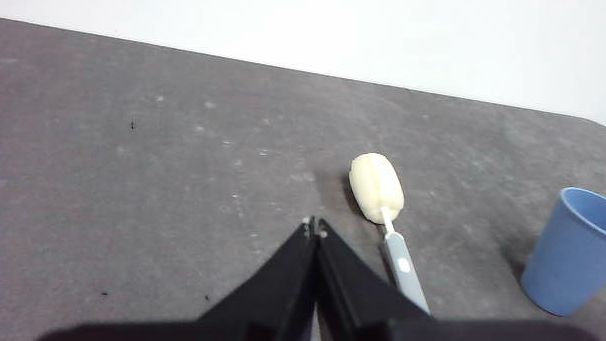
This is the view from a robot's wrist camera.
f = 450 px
Would tapping the cup from the right move it closer to the middle of the image?
Options: no | yes
Answer: yes
If I crop the image to keep only what lies right of the gripper, will the cup still be in the crop?
Options: no | yes
Answer: yes
